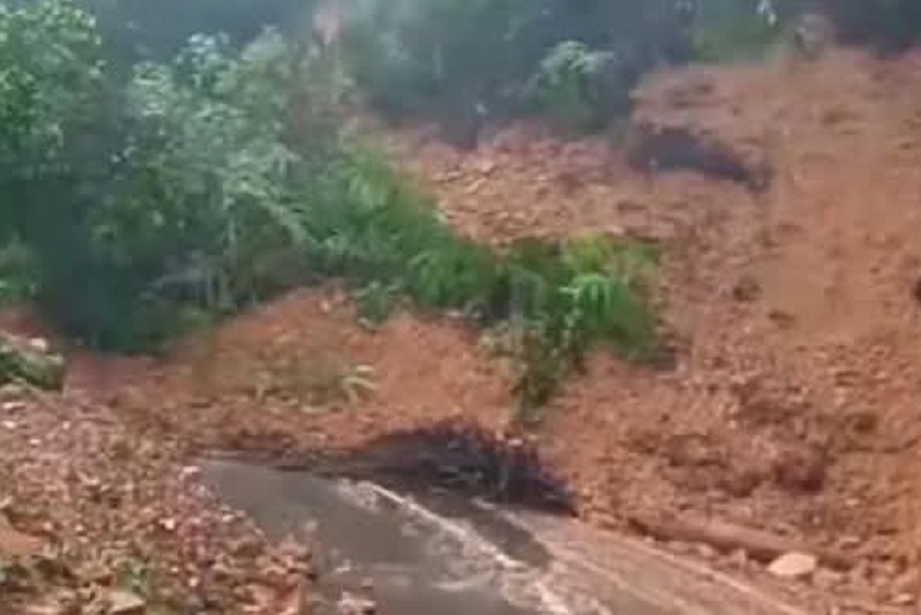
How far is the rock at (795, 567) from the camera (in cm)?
1187.5
